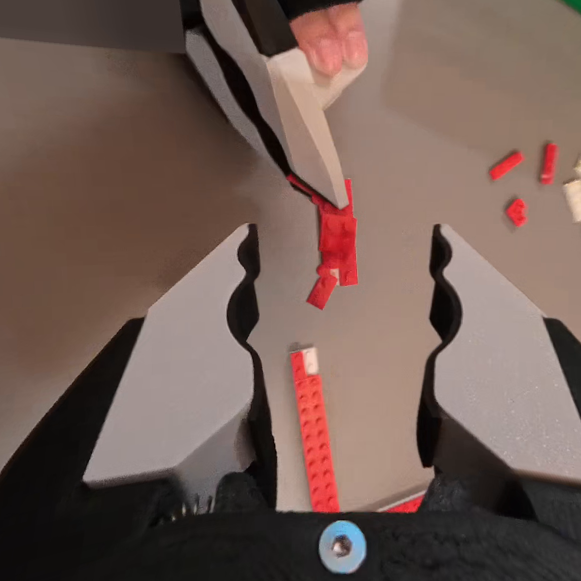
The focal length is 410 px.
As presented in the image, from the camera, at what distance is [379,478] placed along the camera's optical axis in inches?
10.62

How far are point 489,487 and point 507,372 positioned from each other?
0.02 meters

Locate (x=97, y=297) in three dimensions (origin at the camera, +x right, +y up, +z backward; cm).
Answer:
(-9.7, -0.2, -22.9)

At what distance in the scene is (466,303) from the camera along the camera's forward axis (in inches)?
3.59

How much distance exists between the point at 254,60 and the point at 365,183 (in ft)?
0.43

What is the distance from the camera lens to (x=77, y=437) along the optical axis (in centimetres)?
7.5

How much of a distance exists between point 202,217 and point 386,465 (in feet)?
0.64

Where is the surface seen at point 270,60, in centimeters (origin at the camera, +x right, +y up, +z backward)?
(-0.6, 8.1, -14.0)

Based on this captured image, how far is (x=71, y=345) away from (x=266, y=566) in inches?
8.09

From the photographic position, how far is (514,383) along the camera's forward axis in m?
0.07

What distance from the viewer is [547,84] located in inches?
11.37

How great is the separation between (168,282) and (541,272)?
10.59 inches

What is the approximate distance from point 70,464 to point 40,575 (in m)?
0.01

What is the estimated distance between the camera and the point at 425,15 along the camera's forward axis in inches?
10.37

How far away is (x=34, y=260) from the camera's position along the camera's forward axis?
0.22 meters

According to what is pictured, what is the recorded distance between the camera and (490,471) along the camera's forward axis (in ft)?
0.21

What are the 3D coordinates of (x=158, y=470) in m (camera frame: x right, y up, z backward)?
(-0.019, -0.027, -0.068)

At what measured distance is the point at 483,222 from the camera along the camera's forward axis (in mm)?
281
